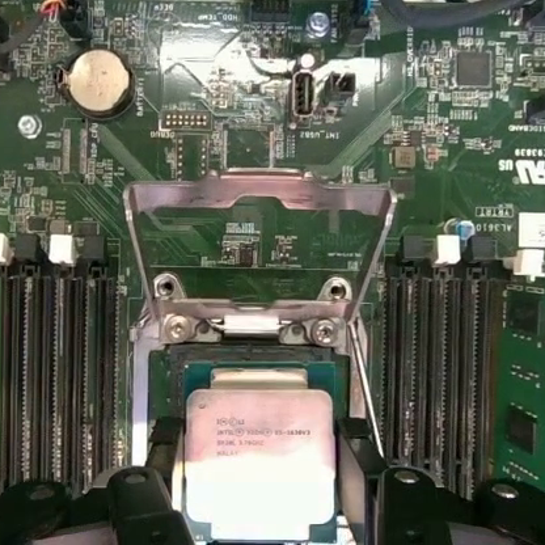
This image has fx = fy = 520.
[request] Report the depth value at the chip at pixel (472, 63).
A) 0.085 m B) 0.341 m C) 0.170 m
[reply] C
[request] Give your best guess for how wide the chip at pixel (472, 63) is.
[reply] 0.011 m
